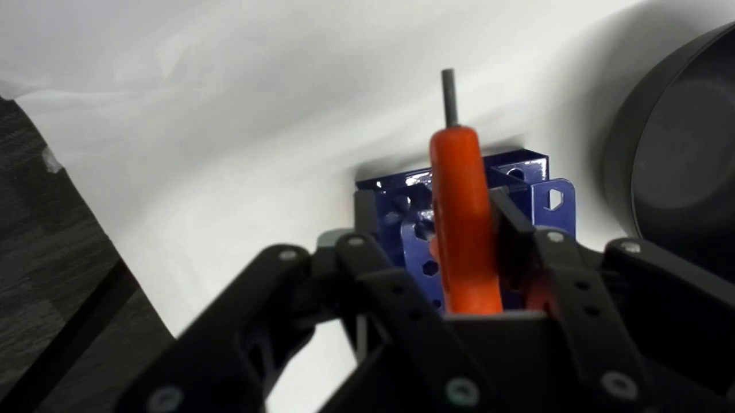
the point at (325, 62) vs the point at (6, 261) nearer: The point at (325, 62)
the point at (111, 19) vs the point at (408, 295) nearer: The point at (408, 295)
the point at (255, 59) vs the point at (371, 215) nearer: The point at (371, 215)
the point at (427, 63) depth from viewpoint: 23.3 cm
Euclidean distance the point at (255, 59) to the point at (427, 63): 9.3 cm
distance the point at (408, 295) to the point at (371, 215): 5.7 cm
